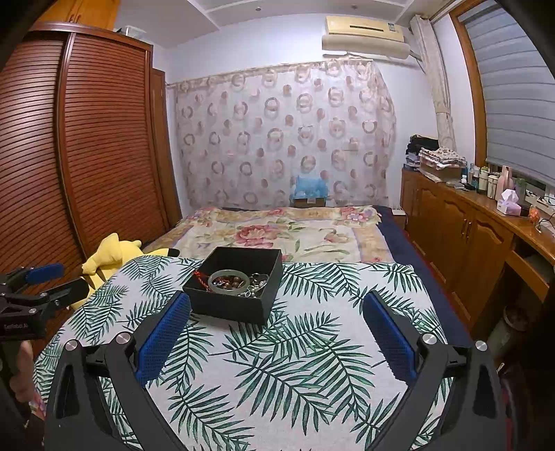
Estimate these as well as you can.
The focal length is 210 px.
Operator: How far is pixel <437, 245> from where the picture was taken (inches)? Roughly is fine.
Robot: 51
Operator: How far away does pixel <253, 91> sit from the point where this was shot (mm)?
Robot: 1793
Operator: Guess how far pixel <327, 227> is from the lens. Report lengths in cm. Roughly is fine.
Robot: 125
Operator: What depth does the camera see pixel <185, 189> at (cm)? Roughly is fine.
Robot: 234
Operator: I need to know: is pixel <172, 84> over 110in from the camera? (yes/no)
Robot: no
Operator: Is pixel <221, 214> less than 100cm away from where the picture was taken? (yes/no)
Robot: no
